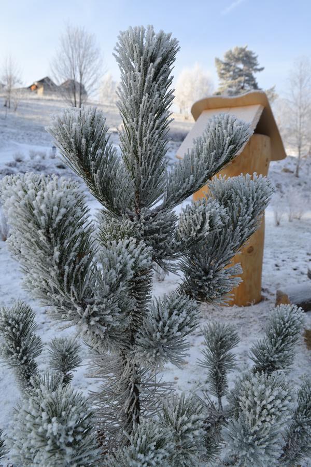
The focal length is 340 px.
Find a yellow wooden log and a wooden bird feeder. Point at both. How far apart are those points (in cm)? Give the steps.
Yellow wooden log: pixel (255, 242), depth ≈ 247.9 cm
Wooden bird feeder: pixel (244, 164), depth ≈ 236.6 cm
Gap in the image plane ≈ 56.3 cm
Depth gap = 247.9 - 236.6 = 11.3 cm
Distance = √(gap in the image plane² + depth gap²) = √(56.3² + 11.3²) = 57.4 cm
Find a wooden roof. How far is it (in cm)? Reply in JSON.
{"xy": [243, 111], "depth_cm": 227.2}
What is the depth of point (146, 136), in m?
0.866
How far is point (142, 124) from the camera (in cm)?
87.6
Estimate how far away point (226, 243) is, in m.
0.929
